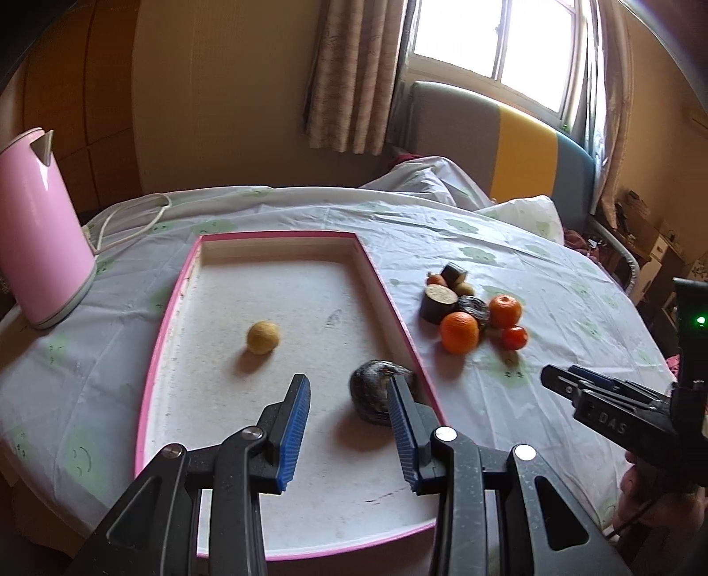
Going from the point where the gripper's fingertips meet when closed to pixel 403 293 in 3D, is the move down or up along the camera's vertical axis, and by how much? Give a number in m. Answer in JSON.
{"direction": "up", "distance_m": 0.052}

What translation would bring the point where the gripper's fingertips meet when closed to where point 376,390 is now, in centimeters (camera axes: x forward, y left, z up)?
(3.6, -1.9, -1.7)

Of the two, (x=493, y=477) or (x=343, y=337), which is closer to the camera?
(x=493, y=477)

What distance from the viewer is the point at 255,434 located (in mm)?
77

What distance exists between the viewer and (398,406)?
0.322ft

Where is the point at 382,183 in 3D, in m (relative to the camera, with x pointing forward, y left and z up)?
(0.748, -0.103, 0.375)

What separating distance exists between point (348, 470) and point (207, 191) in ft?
1.63

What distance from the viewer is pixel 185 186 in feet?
4.02

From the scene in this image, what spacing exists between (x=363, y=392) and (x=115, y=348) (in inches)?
9.10

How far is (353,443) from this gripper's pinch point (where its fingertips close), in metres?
0.07

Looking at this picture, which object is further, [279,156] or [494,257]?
[279,156]

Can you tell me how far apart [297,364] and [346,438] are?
6.9 centimetres

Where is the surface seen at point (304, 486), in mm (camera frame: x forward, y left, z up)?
(140, 26, -108)

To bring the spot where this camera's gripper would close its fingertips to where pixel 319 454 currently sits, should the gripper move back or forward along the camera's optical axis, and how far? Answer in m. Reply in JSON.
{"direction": "forward", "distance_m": 0.027}

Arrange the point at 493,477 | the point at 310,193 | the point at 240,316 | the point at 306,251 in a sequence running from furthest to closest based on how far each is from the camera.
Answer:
the point at 310,193 > the point at 306,251 > the point at 240,316 > the point at 493,477

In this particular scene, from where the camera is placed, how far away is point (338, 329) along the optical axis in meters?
0.24

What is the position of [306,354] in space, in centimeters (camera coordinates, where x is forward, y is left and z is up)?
(21.5, 3.3, -3.6)

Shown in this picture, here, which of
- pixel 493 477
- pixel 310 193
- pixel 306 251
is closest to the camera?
pixel 493 477

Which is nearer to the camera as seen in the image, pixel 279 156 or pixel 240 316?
pixel 240 316

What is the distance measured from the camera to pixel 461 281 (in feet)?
0.98

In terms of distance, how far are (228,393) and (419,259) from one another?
282mm

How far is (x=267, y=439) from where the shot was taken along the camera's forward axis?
76 mm

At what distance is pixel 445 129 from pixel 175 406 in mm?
1171

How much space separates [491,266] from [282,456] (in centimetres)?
39.6

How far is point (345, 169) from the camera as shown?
1.18m

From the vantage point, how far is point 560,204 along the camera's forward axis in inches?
39.40

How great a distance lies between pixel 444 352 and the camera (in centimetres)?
23.9
